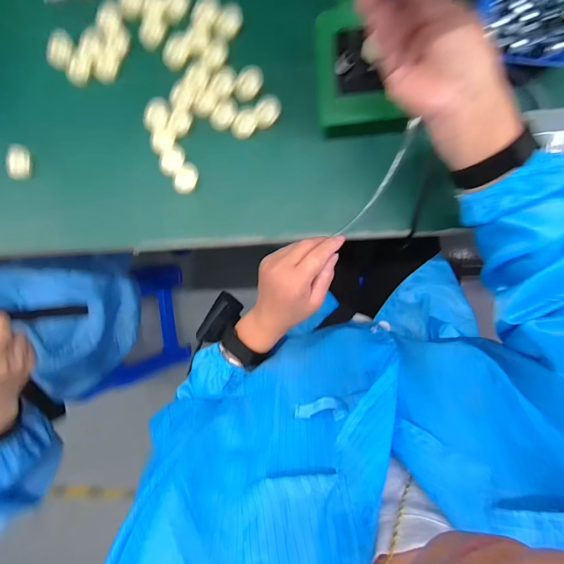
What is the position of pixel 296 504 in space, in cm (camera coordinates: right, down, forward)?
(0.9, 13.6, 19.4)

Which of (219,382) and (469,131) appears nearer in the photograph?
(469,131)

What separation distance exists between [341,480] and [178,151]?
0.411 meters

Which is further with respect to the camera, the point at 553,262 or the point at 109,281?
the point at 109,281

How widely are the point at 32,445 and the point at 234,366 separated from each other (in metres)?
0.355

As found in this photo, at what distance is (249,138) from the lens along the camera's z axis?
1.362 ft

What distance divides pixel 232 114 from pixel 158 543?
0.435 m

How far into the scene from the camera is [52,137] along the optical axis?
496 mm

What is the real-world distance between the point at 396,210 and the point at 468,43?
17.9cm

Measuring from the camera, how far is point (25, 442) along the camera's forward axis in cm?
46.3

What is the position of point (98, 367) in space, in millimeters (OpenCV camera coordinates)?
(-437, 203, 753)

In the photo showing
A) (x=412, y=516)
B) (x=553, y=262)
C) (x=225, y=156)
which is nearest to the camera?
(x=412, y=516)

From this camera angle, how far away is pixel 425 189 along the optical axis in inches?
15.09

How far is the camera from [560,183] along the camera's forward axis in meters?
0.248

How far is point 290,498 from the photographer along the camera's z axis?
0.645ft

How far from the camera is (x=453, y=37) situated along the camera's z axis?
0.245m

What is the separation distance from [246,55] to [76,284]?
0.559 m

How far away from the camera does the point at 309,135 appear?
40.5cm

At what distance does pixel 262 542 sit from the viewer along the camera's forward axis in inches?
7.28

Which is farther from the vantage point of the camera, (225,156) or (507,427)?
(225,156)

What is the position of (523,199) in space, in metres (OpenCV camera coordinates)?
(0.201, -0.069, 0.263)

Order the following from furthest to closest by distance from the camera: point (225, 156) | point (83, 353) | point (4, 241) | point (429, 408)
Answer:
point (83, 353), point (4, 241), point (225, 156), point (429, 408)

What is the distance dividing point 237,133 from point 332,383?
330mm
